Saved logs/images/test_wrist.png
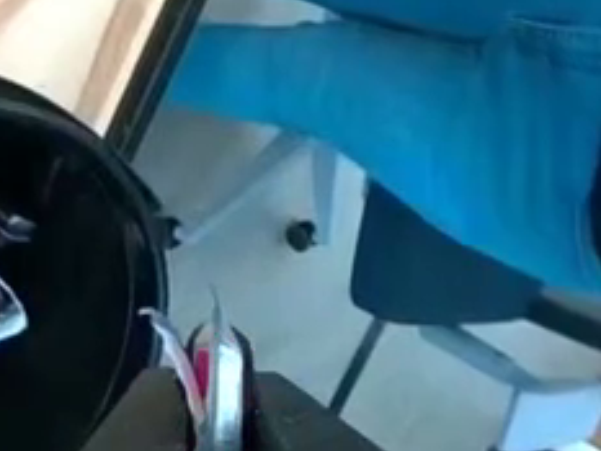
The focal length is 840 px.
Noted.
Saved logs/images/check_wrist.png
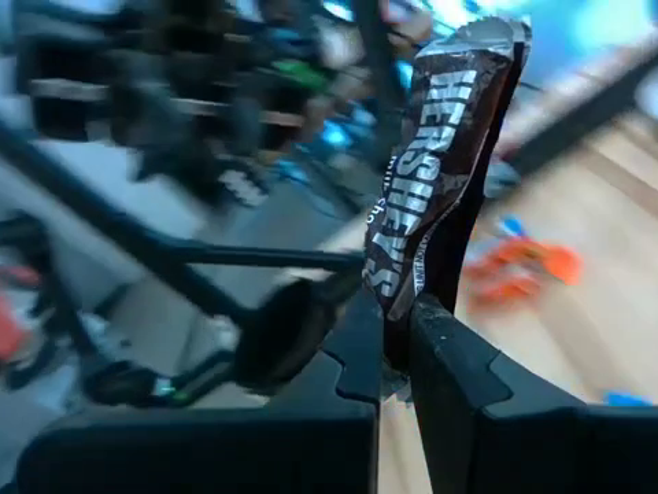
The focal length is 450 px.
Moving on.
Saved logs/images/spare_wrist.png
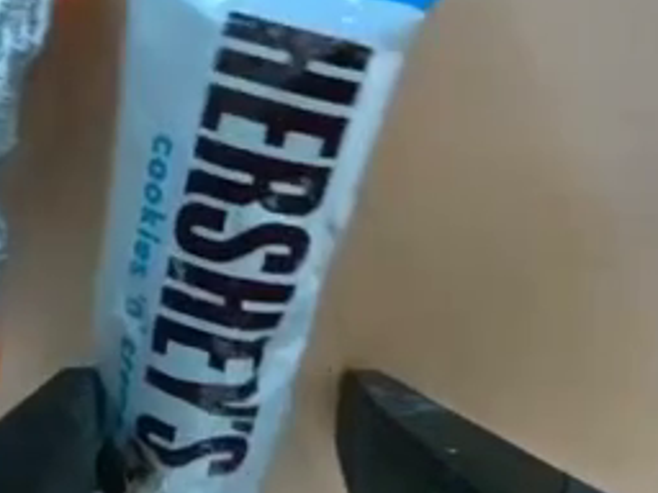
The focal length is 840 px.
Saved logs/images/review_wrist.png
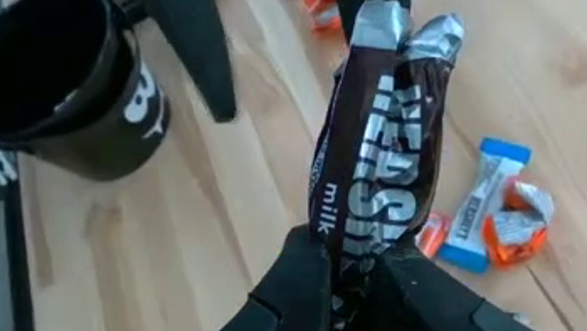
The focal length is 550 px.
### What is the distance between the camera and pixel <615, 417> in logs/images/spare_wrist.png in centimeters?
10.7 centimeters

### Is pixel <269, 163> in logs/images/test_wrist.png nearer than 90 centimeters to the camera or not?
No

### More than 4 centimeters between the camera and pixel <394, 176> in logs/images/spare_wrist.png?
Yes

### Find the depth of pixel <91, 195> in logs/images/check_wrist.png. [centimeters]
54.9 centimeters

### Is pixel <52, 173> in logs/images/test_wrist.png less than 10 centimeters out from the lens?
No

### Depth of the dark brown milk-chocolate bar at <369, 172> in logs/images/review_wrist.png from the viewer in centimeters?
9.8 centimeters

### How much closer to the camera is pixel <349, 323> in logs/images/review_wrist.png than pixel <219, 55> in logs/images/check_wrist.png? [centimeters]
22.4 centimeters

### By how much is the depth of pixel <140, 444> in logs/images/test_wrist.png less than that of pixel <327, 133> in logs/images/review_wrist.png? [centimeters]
2.3 centimeters

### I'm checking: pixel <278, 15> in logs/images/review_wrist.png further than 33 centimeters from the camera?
Yes

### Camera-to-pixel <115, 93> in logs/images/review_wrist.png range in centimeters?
42.0 centimeters

